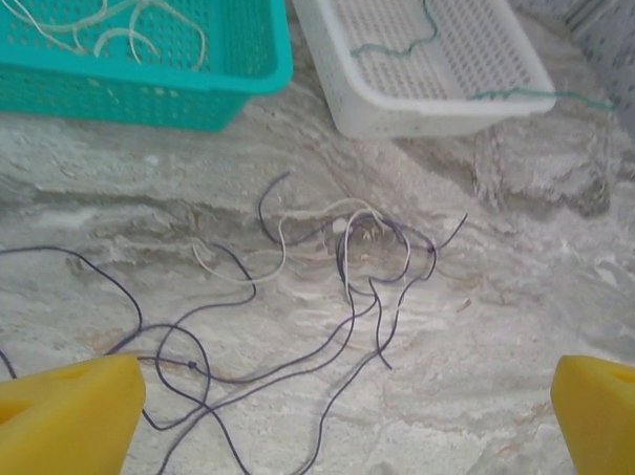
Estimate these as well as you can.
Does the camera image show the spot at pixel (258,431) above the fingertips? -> no
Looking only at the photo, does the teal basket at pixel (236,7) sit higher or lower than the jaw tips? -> higher
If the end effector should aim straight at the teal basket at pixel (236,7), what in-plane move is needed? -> 11.0 centimetres left; 9.1 centimetres up
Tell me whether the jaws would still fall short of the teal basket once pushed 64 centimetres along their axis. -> no
